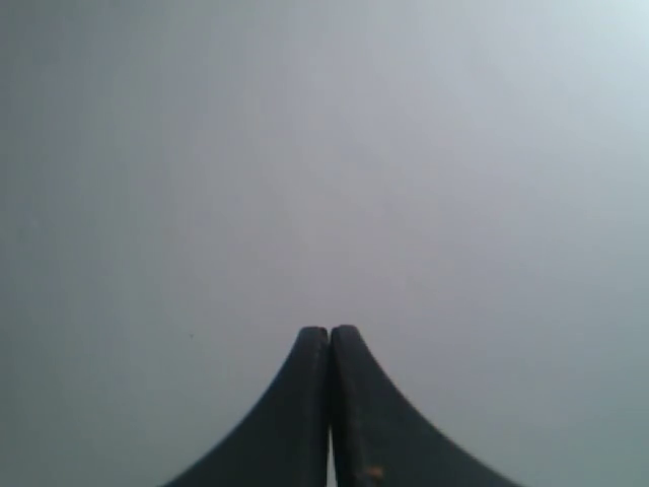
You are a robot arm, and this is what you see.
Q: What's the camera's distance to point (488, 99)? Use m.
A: 0.332 metres
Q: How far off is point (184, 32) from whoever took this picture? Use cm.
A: 35.5 centimetres
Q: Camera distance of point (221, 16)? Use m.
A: 0.354 metres
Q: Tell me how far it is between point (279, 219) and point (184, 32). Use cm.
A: 15.0 centimetres
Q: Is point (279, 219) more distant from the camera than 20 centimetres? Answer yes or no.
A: Yes
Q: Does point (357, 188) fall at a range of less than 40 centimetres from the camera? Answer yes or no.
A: Yes
